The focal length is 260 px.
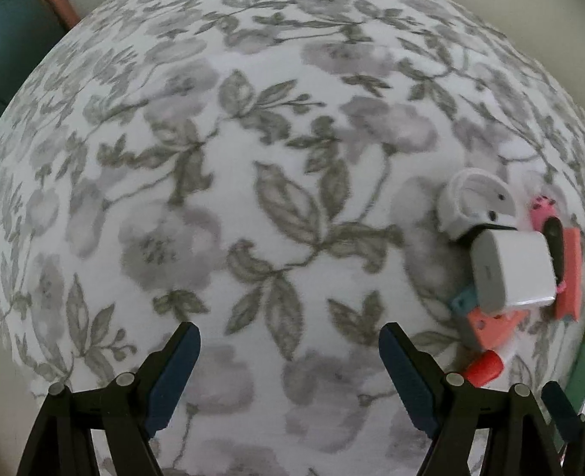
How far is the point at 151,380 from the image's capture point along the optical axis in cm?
6.5

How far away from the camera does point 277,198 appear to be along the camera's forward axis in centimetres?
14.7

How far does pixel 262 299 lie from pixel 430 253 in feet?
0.322

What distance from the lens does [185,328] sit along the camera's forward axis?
9.8 centimetres

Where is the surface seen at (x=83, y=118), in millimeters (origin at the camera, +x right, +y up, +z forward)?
(-200, 120, 175)

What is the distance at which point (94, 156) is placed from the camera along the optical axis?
0.532ft

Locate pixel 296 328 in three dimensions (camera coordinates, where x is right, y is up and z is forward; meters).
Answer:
(0.002, -0.047, 0.132)

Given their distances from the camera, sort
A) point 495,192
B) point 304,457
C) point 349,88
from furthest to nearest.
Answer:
point 349,88 → point 495,192 → point 304,457

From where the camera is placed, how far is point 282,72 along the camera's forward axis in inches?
6.67

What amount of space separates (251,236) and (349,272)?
2.23 inches

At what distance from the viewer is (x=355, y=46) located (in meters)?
0.169

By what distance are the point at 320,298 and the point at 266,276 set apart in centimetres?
3.1

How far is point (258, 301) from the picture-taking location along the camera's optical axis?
0.443 ft

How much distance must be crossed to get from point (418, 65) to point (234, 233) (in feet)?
0.664

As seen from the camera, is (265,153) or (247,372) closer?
(247,372)

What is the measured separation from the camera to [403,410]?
0.118 m

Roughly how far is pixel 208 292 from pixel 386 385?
112 mm

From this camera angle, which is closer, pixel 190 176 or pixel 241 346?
pixel 241 346

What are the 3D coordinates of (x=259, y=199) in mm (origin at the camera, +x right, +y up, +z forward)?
(-18, 22, 147)

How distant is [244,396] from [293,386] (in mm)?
28

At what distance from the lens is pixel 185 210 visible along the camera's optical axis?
14.7 centimetres

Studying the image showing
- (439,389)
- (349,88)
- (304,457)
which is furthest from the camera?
(349,88)

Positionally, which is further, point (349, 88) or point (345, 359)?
point (349, 88)
